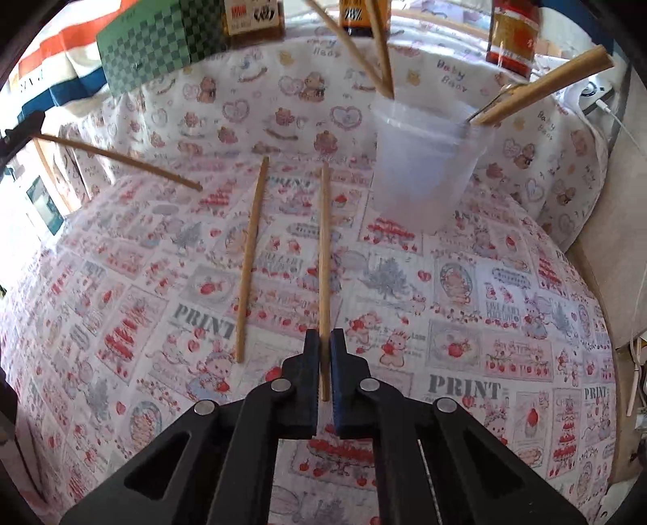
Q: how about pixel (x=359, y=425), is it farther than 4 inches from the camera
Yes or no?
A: no
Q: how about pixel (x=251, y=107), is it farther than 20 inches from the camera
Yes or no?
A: no
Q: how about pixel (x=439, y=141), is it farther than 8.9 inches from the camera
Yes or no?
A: no
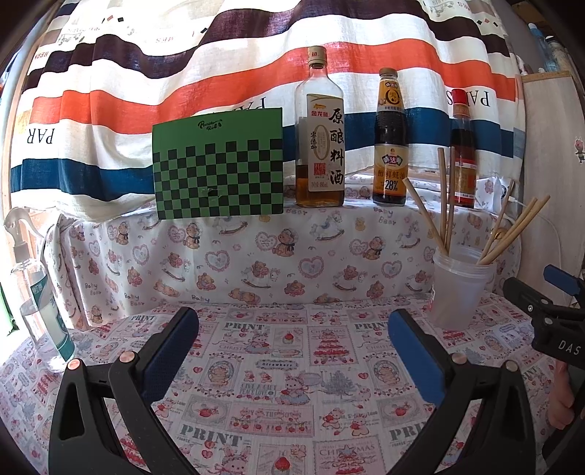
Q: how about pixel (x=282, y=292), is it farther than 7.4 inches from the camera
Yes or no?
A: yes
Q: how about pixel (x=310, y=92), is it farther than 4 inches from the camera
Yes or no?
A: yes
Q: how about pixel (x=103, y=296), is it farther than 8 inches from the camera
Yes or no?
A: yes
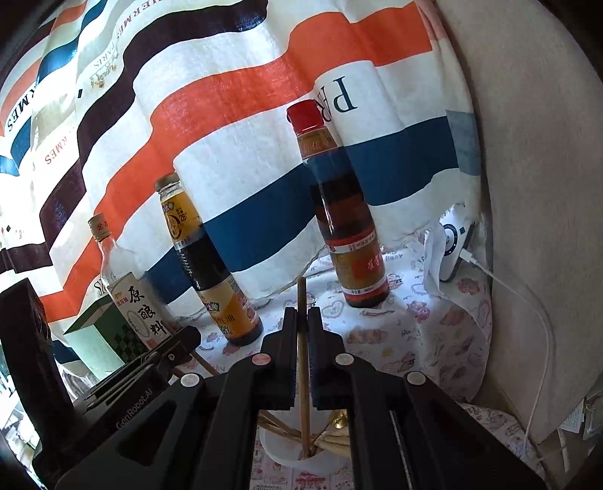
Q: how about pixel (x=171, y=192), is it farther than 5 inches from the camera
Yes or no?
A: yes
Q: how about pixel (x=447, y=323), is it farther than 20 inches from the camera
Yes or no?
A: no
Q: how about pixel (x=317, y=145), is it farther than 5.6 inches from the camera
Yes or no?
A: yes
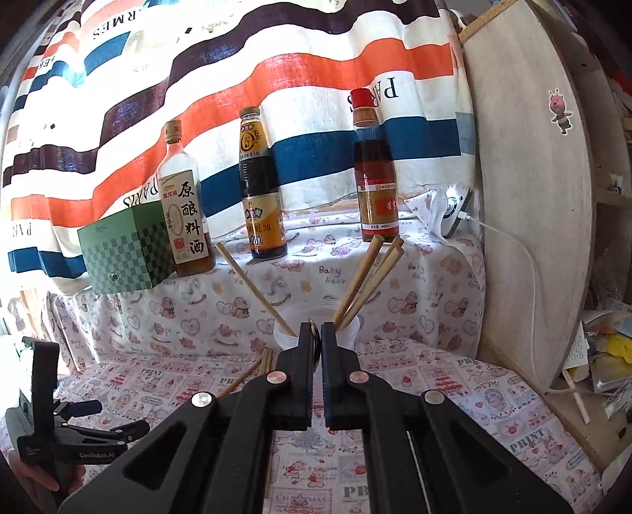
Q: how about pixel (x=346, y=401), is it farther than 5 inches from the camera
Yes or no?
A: no
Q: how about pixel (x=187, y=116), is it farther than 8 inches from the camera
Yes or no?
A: yes
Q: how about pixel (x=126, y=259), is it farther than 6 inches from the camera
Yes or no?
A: yes
